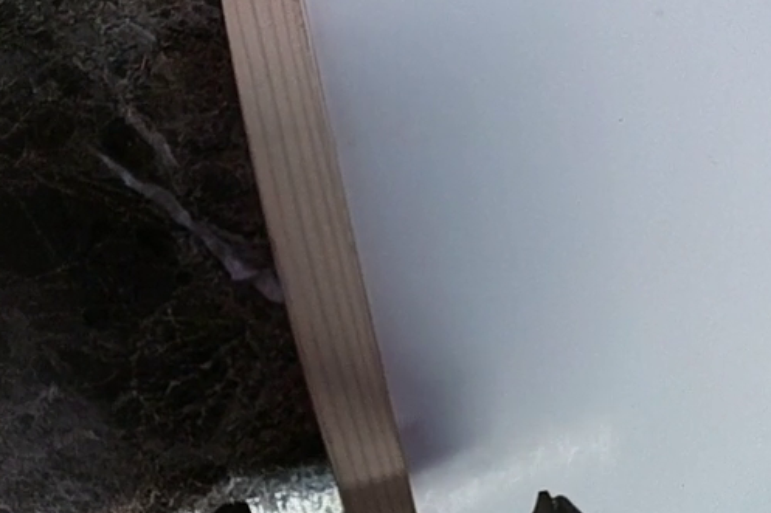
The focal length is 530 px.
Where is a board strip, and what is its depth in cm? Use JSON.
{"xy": [287, 121], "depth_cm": 9.3}
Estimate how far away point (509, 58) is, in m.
0.119
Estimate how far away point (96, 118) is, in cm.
9.9
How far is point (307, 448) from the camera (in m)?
0.116
